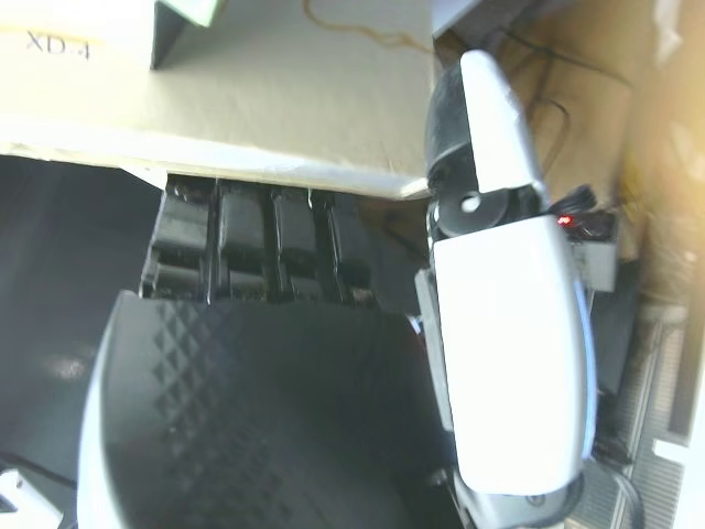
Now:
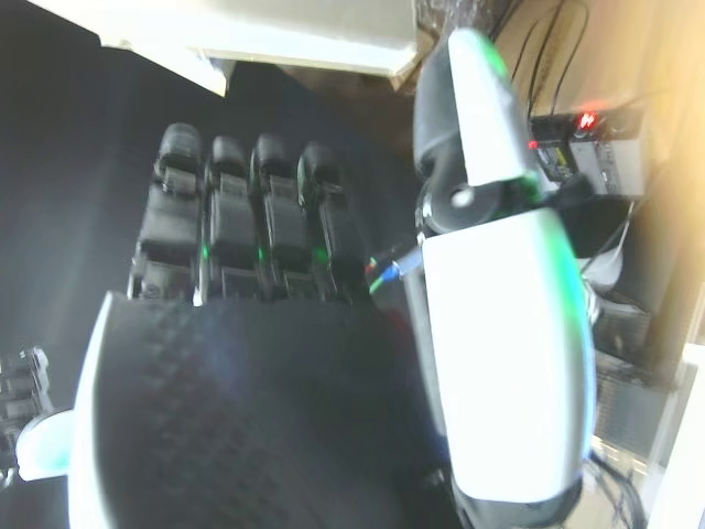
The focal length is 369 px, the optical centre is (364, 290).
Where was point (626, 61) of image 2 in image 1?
[598, 167]
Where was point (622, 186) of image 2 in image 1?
[594, 283]
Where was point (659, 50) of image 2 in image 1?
[628, 160]
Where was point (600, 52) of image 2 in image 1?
[572, 156]
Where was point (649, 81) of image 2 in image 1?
[620, 188]
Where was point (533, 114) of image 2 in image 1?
hidden
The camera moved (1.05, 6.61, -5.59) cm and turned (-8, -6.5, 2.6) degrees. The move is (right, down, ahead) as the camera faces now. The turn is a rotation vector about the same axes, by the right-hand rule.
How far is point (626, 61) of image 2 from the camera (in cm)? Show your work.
Same point in image 1: (598, 167)
Lens distortion: too large to triangulate
Depth by eye ≈ 51.9 cm
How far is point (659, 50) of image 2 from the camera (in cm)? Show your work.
Same point in image 1: (628, 160)
Lens distortion: too large to triangulate
Depth by eye ≈ 51.2 cm
